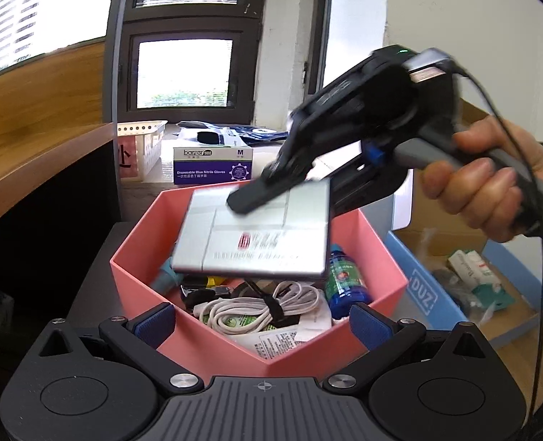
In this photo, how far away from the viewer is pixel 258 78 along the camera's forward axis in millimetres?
1101

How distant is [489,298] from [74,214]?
701 millimetres

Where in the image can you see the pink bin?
[138, 276]

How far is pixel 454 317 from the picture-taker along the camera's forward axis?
250 mm

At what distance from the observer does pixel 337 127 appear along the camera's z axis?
0.150 metres

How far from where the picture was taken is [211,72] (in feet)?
3.644

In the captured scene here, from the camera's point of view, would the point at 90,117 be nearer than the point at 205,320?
No

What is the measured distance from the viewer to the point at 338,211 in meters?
0.213

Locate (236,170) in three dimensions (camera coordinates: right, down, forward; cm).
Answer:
(-5.6, -7.9, 41.9)

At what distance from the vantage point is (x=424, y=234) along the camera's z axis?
414 millimetres

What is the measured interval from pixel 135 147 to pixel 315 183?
33.2 cm

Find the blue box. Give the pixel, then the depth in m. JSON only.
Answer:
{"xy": [422, 297], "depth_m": 0.314}

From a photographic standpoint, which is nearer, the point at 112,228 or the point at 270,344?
the point at 270,344

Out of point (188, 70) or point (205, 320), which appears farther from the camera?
point (188, 70)

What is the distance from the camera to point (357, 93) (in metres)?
0.137

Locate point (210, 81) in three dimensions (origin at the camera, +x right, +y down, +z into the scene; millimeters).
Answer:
(-284, -665, 1131)

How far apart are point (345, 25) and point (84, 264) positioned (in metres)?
0.744

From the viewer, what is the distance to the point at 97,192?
1.139ft

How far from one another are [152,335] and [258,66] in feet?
4.094
